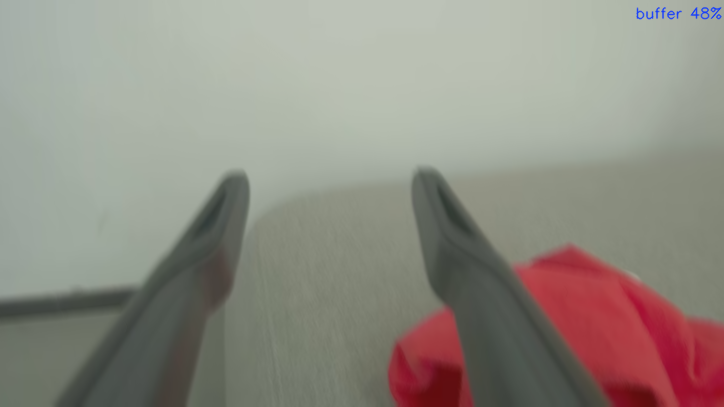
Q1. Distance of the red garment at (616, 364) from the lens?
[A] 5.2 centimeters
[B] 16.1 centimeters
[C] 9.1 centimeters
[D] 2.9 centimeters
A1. [B] 16.1 centimeters

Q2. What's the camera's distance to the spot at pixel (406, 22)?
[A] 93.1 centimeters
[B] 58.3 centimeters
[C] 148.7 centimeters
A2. [B] 58.3 centimeters

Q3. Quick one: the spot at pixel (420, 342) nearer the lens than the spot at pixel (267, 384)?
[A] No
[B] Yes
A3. [B] Yes

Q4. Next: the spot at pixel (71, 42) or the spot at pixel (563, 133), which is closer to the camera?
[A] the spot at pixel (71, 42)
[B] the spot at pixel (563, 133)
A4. [A] the spot at pixel (71, 42)

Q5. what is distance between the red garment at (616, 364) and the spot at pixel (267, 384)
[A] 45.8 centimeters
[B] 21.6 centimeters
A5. [B] 21.6 centimeters

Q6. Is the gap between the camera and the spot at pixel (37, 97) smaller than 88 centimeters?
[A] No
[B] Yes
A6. [B] Yes

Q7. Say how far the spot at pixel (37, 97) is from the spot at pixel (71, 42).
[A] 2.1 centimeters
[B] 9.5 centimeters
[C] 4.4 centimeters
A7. [B] 9.5 centimeters

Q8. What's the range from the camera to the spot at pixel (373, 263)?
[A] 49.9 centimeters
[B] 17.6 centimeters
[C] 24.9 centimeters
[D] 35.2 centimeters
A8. [D] 35.2 centimeters

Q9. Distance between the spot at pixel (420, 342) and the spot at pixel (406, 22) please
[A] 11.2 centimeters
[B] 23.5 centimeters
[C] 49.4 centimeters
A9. [C] 49.4 centimeters

